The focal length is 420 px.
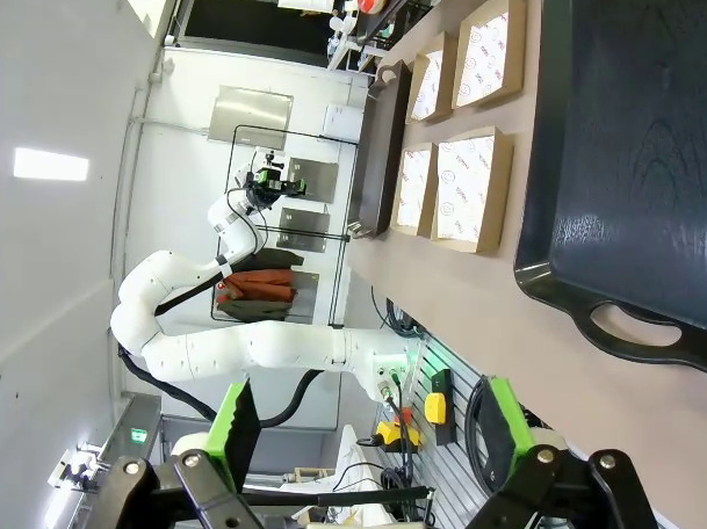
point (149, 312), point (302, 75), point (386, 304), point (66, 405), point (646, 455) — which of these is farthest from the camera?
point (302, 75)

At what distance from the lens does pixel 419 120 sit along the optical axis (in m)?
0.729

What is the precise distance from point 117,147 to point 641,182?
4000mm

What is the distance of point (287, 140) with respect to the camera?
13.631 feet

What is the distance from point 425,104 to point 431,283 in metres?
0.311

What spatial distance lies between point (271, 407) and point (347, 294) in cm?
146.2

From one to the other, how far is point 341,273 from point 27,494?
3599 millimetres

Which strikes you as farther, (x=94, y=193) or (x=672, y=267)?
(x=94, y=193)

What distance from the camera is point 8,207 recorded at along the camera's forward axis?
1838mm

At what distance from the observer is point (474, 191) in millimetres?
480

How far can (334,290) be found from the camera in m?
4.441

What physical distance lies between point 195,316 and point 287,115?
89.60 inches

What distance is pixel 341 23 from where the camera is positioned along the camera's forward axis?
2.799 m

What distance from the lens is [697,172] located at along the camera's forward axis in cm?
20.8

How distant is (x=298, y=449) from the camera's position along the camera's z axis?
440.5 centimetres

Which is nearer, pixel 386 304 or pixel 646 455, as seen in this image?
pixel 646 455

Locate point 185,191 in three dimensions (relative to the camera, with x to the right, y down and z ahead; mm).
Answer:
(-1700, -736, 3997)

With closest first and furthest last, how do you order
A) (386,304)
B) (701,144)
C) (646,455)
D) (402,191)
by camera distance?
(701,144) → (646,455) → (402,191) → (386,304)

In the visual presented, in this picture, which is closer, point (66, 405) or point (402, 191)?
point (402, 191)

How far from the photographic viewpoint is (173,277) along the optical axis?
0.975 m

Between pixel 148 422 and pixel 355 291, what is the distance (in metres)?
2.649

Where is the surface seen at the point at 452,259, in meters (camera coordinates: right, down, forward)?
(0.136, -0.007, 0.570)

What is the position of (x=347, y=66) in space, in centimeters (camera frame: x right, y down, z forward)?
(-5.4, -170.9, 337.4)
